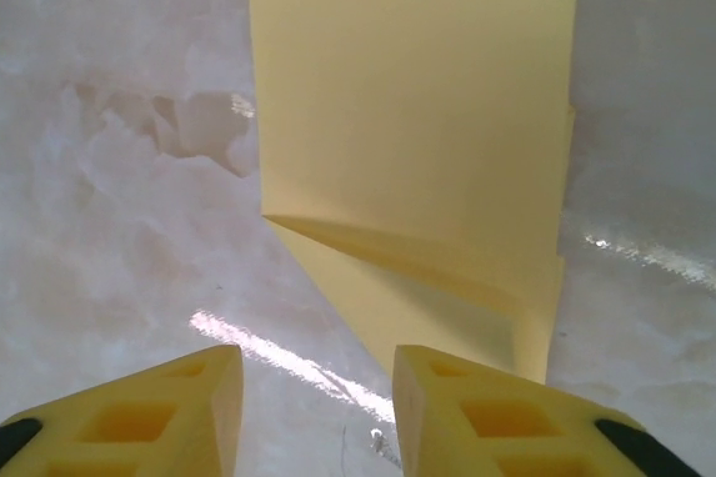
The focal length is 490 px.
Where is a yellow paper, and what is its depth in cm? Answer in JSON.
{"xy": [411, 1], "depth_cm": 14.0}
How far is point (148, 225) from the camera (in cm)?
18.6
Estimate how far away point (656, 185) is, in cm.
13.9
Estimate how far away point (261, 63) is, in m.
0.17
